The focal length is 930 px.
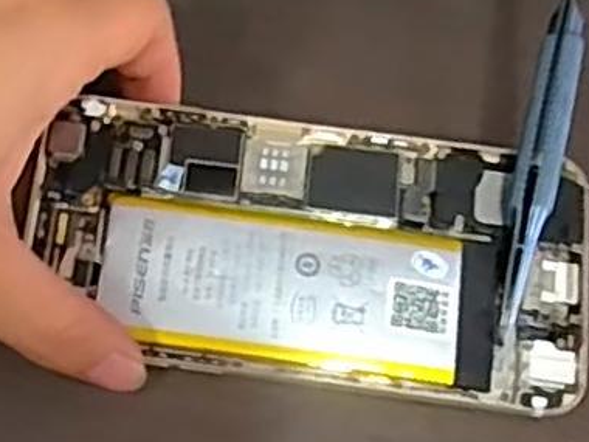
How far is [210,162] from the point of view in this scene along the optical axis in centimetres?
23.5

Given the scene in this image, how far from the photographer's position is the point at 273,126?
0.24 meters

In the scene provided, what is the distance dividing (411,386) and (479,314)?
0.03 metres

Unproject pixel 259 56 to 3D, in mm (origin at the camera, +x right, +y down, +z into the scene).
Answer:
(-11, -45, 262)

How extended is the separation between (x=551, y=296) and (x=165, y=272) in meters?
0.09

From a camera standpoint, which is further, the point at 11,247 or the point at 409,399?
the point at 409,399

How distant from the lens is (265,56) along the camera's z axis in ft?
0.86

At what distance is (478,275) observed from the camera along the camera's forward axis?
0.772 ft

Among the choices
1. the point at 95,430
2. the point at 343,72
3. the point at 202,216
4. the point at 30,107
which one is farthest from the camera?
the point at 343,72

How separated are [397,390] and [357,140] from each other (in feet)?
0.21

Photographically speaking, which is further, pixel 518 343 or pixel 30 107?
pixel 518 343

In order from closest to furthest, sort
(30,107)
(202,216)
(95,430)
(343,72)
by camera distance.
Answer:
1. (30,107)
2. (95,430)
3. (202,216)
4. (343,72)

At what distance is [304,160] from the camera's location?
240 mm

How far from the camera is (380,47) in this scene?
0.905 feet

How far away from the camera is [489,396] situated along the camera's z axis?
22.7 centimetres

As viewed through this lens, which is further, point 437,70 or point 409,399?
point 437,70

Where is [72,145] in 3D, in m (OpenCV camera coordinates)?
(-0.057, -0.019, 0.231)

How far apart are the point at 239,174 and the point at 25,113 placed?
71 mm

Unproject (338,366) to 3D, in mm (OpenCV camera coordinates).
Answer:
(10, 35, 222)

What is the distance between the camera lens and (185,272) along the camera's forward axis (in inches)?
8.82

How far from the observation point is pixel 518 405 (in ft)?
0.74

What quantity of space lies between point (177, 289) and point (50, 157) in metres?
0.05

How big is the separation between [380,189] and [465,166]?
0.02 meters
